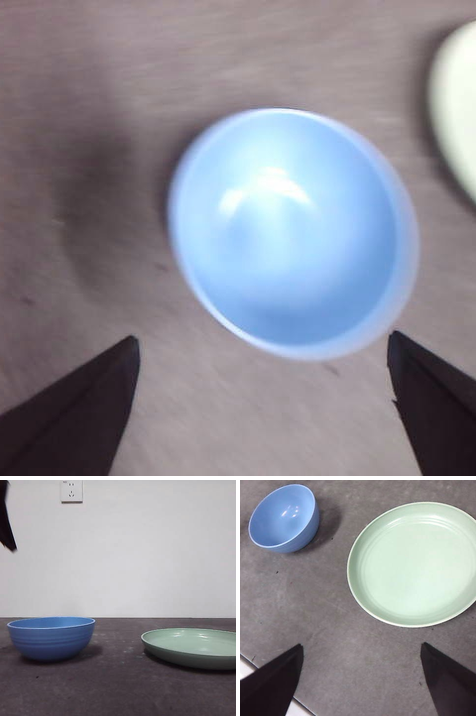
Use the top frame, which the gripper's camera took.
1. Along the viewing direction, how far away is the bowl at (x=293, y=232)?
Roughly 289mm
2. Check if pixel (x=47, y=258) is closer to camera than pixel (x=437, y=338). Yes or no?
Yes
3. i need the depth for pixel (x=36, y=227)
Roughly 269mm
